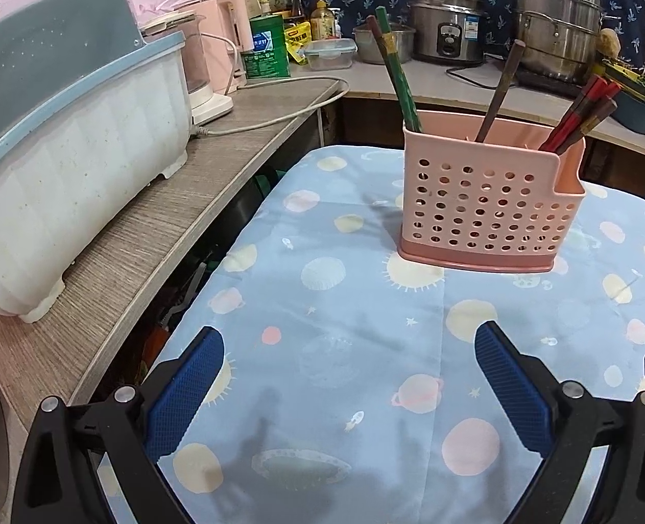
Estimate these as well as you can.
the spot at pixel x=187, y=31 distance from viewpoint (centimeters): 42.1
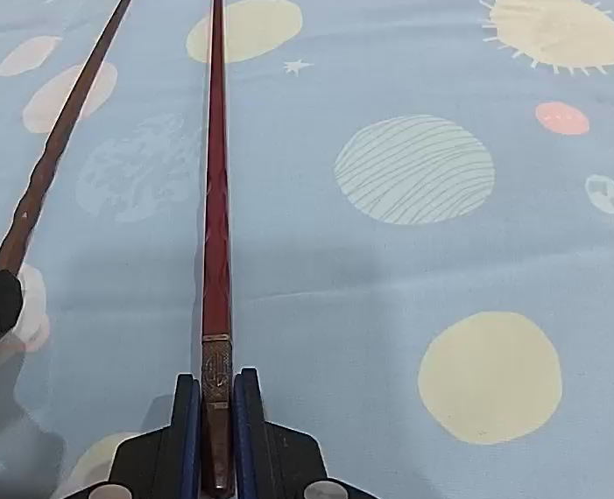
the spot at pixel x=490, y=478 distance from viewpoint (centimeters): 10.8
